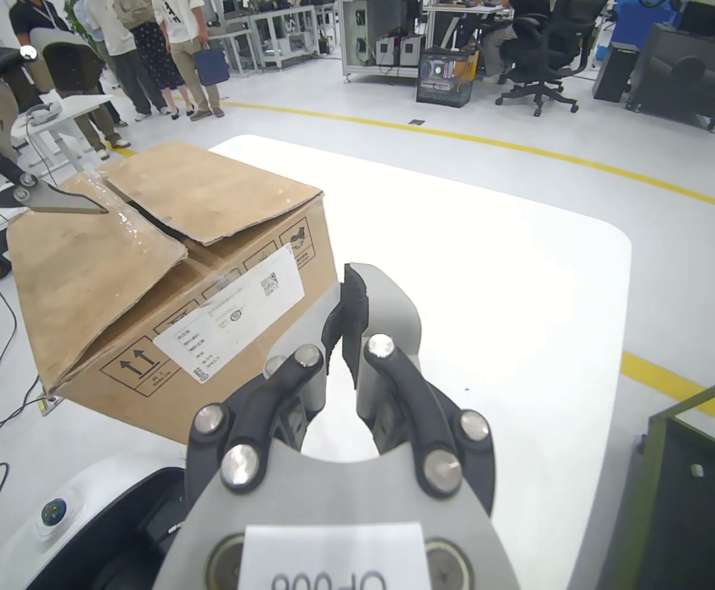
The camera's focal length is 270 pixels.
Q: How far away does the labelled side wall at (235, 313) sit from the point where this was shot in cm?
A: 23.1
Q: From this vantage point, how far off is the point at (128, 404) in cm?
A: 19.0
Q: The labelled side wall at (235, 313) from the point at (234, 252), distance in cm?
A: 5.5
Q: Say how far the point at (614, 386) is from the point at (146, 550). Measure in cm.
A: 82.7
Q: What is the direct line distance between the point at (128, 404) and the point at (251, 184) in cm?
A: 21.2
